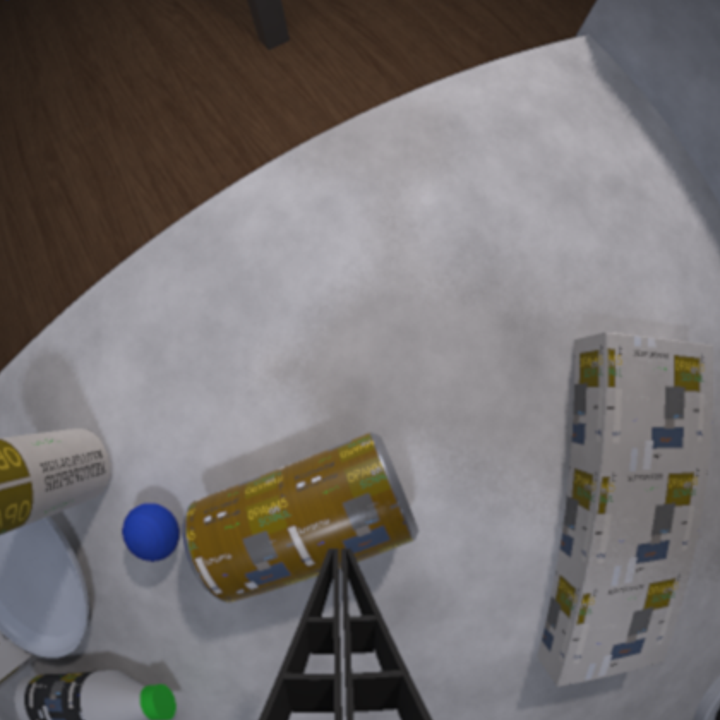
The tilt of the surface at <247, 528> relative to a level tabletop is 23°.
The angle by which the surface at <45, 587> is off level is 0°.
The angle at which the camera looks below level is 86°.
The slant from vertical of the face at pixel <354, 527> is 82°.
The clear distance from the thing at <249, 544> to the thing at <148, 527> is 2.1 cm.
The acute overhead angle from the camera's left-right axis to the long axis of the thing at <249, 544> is 22°.
